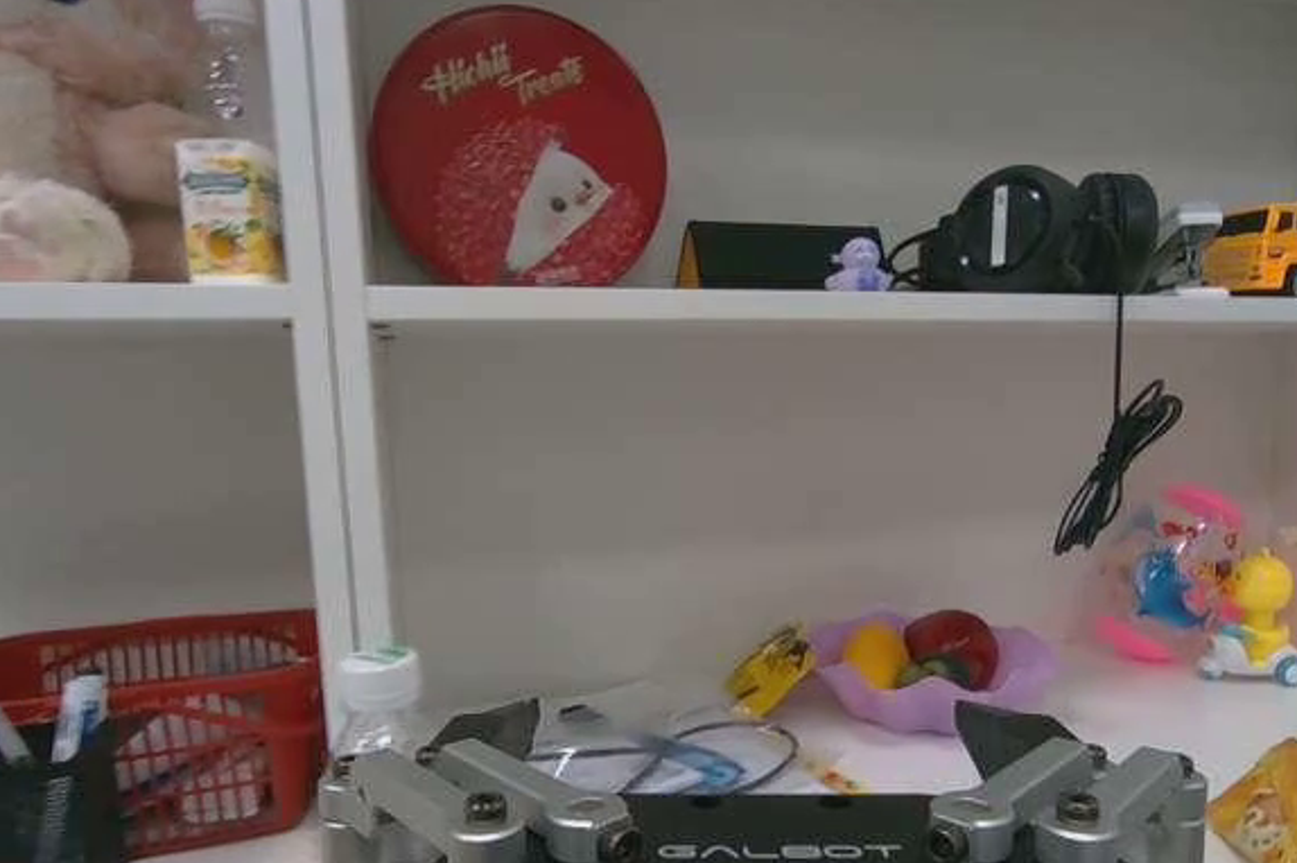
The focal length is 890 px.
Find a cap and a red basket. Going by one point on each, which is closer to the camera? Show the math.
Cap: at (378, 678), depth ~ 35.5 cm
Red basket: at (215, 717), depth ~ 52.8 cm
Depths: 35.5 < 52.8
Closer: cap
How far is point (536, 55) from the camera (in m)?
0.640
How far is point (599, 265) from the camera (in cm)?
67.1
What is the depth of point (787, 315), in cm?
55.4
